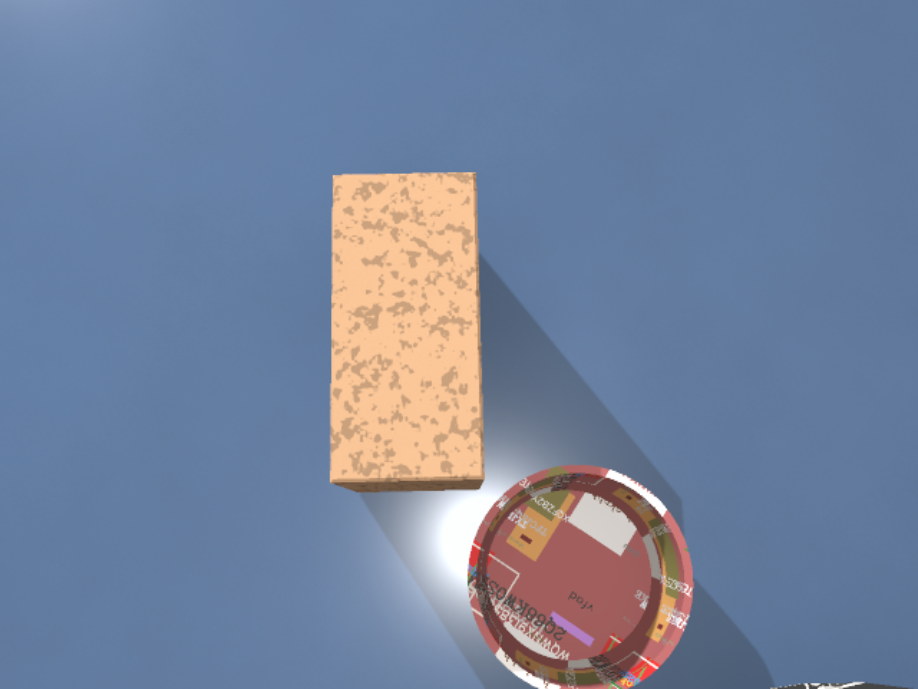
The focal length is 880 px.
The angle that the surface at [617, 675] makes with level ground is 83°.
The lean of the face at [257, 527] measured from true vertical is 90°.
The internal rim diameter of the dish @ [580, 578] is 5.7 cm.
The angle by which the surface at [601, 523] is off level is 0°.
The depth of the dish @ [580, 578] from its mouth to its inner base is 2.5 cm.
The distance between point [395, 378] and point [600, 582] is 9.8 cm.
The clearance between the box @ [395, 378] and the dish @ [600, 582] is 0.6 cm.
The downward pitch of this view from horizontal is 78°.
